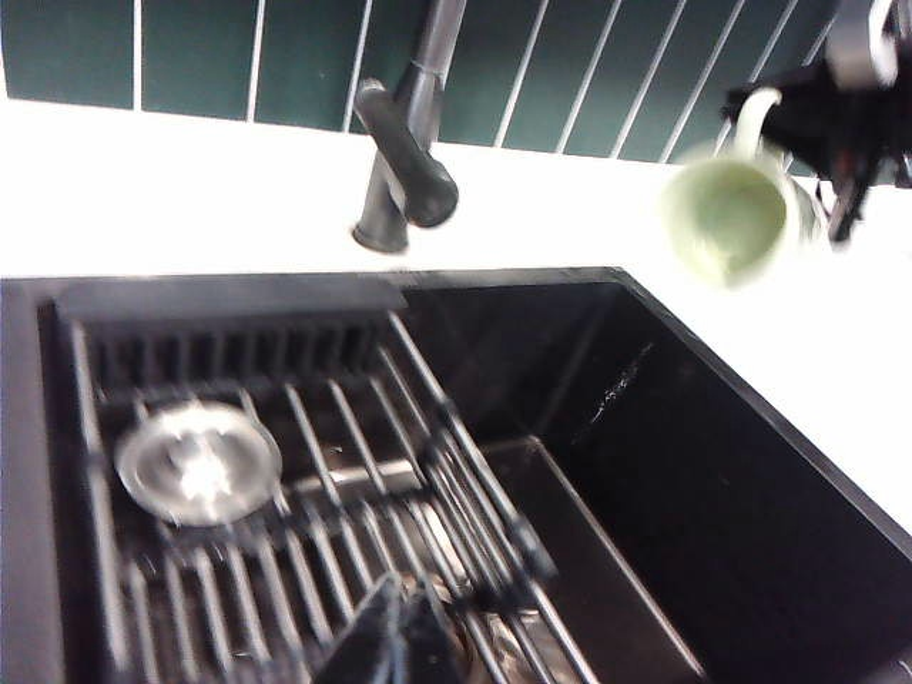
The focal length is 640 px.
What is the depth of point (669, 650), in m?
0.540
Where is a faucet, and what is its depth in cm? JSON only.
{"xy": [409, 188], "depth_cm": 42.6}
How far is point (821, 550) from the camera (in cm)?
45.6
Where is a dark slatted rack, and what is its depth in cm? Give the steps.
Pixel: (242, 602)
Opposite edges: (93, 509), (508, 498)
Span in pixels = √((508 - 93)² + (509 - 498)²) = 415 px
True span ≈ 19.9 cm
Depth = focal length · true span / span in pixels = 640 · 19.9 / 415 = 30.7 cm
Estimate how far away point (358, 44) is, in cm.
49.6
